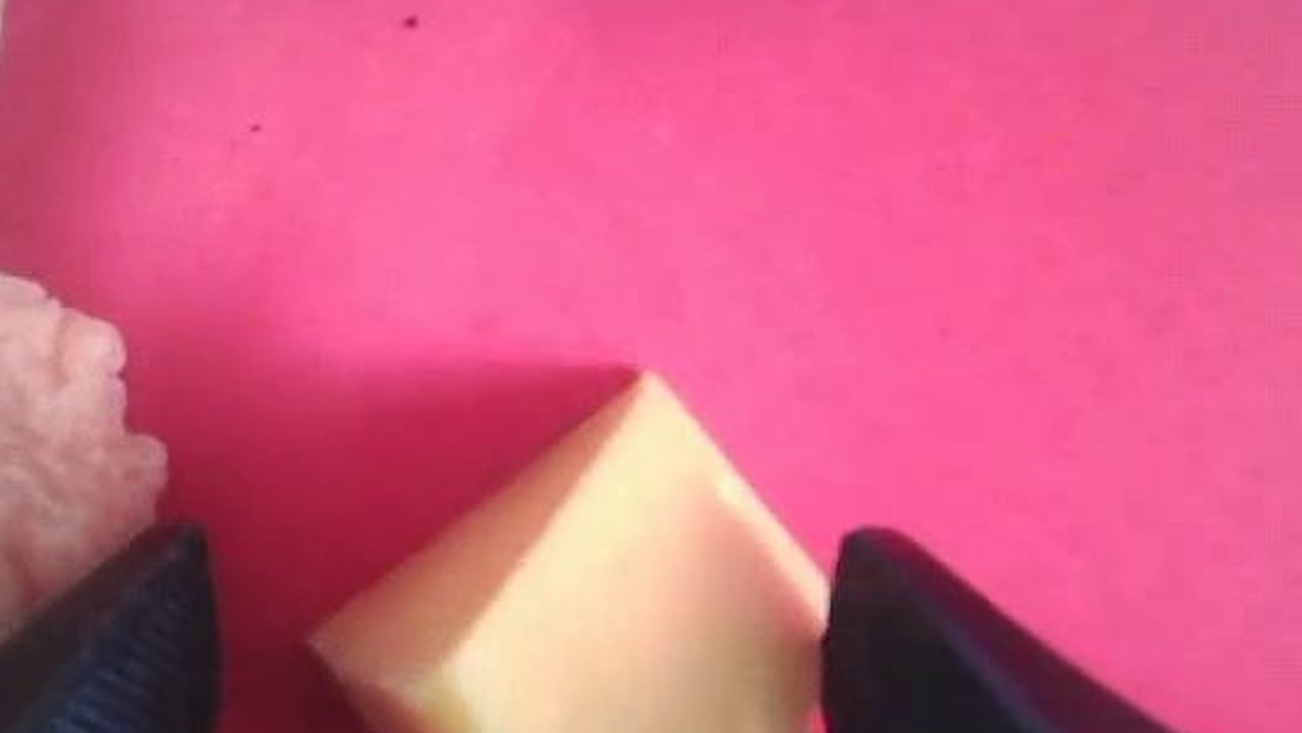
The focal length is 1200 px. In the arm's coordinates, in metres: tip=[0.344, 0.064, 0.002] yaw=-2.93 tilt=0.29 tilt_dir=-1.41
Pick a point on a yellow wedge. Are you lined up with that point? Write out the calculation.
Yellow wedge: at (594, 682)
Spot straight below the gripper: (530, 619)
Error right in the picture ≈ 0.005 m
Error up in the picture ≈ 0.002 m
Picture right, in the arm's axes = (cos(yaw), sin(yaw)) = (cos(-2.93), sin(-2.93)) = (-0.978, -0.210)
Picture up, in the arm's axes = (-sin(yaw), cos(yaw)) = (0.210, -0.978)
Move = error right × picture right + error up × picture up = 0.005 × (-0.978, -0.210) + 0.002 × (0.210, -0.978) = (-0.004, -0.003) m
Target = tip + move = (0.344, 0.064) + (-0.004, -0.003) = (0.340, 0.061) m
Length of the move = √((-0.004)² + (-0.003)²) = 0.005 m
Lined up (within 0.02 m)? 0.005 < 0.02, so yes
